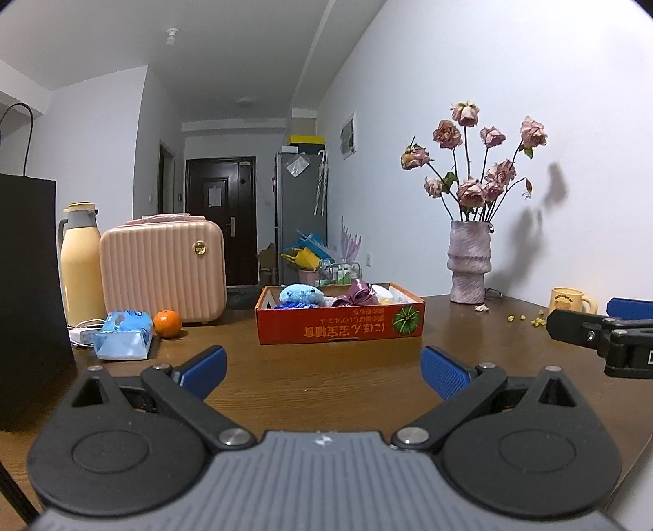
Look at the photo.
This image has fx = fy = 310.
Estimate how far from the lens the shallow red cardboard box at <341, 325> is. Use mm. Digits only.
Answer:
565
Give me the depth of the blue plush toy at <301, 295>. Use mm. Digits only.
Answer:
620
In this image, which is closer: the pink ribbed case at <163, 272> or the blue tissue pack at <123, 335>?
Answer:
blue tissue pack
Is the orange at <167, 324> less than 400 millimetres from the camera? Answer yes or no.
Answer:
no
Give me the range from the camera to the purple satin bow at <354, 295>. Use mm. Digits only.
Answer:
609
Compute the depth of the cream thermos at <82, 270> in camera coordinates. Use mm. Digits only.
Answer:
560
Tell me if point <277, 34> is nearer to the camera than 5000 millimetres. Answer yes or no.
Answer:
yes
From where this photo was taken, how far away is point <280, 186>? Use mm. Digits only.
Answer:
3155
